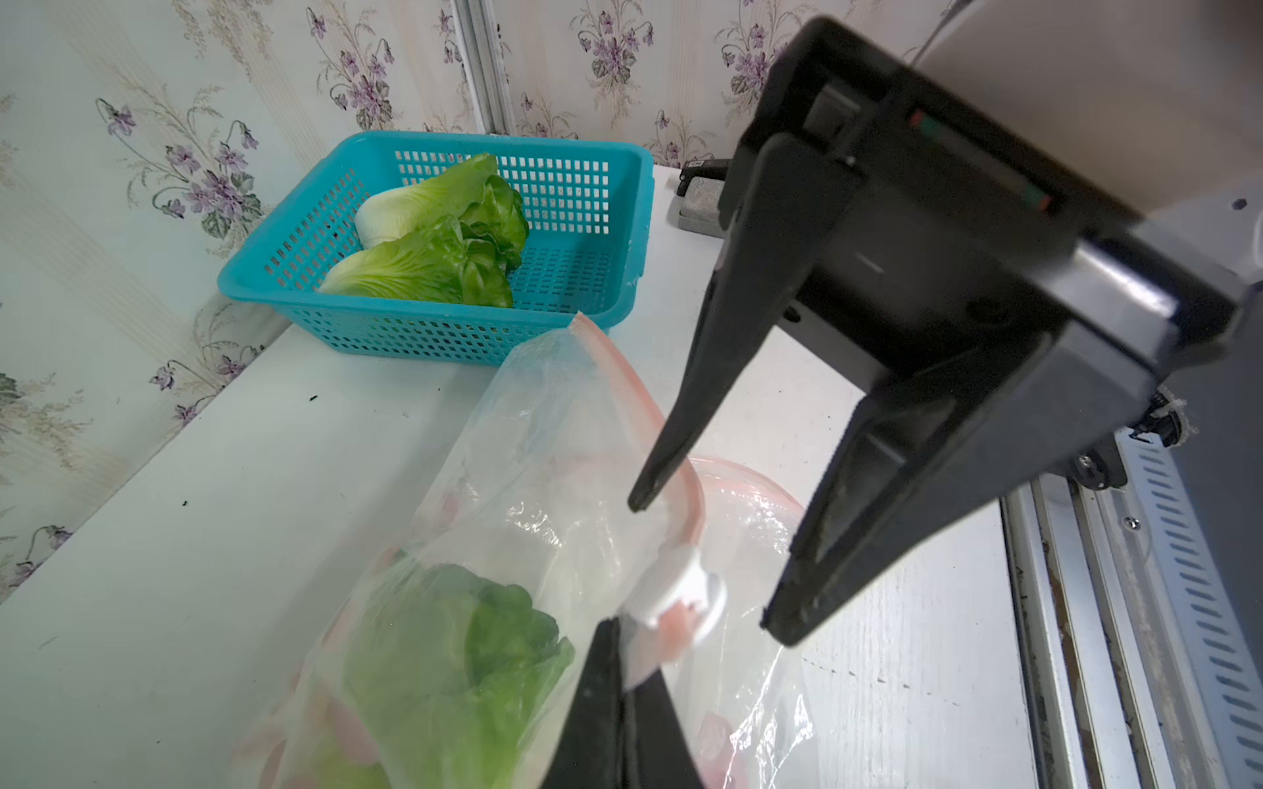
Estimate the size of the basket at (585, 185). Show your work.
Actual size ~ 35.7 cm
Edges: (250, 235), (644, 258)
Size in the image = sqrt((644 - 250)**2 + (258 - 235)**2) = 395 px
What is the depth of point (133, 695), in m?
0.294
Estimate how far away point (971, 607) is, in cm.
32.3
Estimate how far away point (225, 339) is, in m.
0.460
